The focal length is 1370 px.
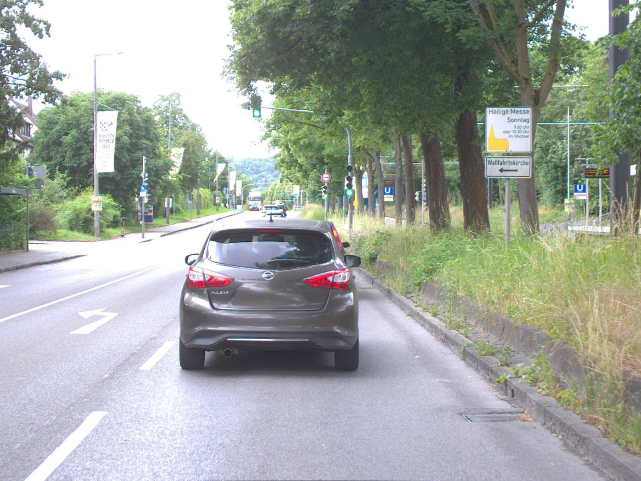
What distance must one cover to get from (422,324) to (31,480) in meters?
12.3

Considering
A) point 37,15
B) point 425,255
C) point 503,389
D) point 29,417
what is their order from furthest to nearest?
point 37,15 > point 425,255 > point 503,389 > point 29,417

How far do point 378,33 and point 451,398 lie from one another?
19076 mm

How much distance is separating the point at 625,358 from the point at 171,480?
3627 mm

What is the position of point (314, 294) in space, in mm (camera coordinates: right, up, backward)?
(-56, -496, -12658)

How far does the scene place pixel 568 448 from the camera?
9175 millimetres

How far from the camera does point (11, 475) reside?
314 inches

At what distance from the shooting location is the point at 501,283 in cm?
1672

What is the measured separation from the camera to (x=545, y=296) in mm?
13836

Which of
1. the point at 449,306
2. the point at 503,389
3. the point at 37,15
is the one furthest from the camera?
the point at 37,15

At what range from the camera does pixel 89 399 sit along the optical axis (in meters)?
11.5

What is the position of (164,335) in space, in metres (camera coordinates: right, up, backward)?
(-2.00, -1.21, -17.56)

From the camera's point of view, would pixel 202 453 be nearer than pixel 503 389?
Yes

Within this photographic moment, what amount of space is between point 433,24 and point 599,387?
2058 centimetres

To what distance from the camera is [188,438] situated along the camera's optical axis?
9524mm

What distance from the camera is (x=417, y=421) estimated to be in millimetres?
10299

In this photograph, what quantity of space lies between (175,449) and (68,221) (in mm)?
69359

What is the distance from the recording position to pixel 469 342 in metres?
15.1

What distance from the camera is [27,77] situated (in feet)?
148

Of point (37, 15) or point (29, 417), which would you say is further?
point (37, 15)

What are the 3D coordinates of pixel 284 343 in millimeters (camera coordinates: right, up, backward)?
(-330, -944, -12638)

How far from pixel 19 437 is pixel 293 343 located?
3.78 m

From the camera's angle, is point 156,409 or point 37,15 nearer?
point 156,409
